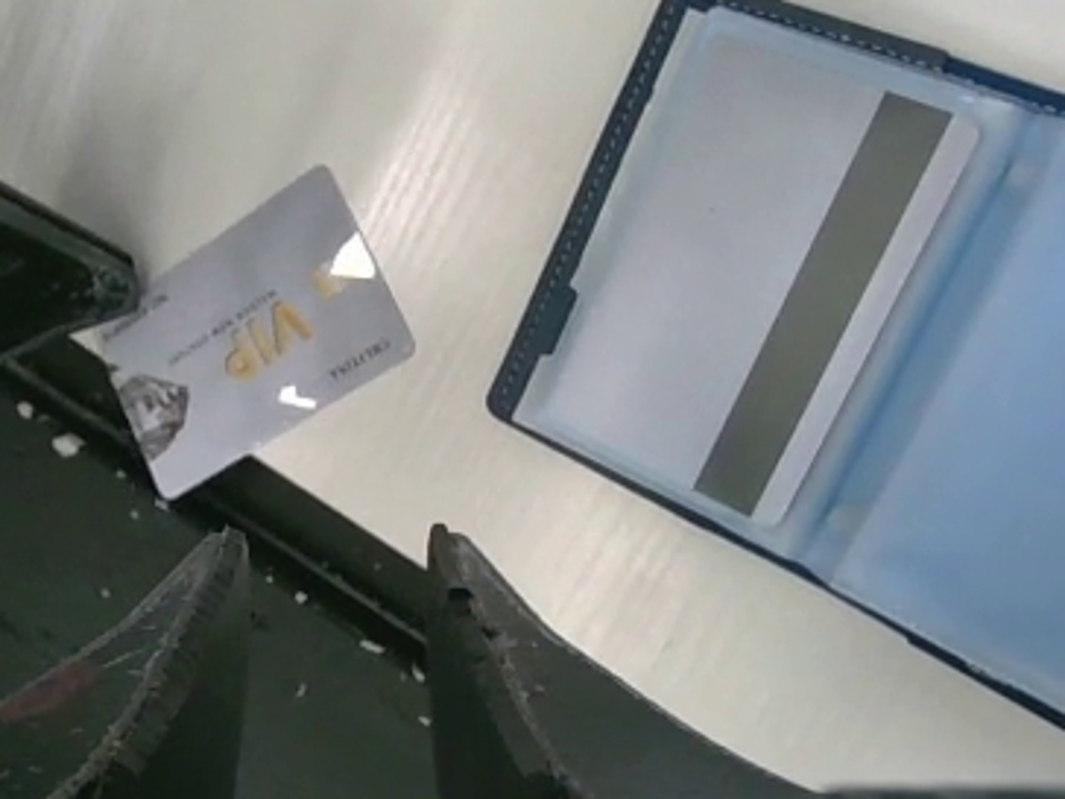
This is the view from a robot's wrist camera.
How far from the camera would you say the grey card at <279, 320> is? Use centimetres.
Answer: ~29.1 cm.
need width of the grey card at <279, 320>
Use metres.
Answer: ~0.053 m.
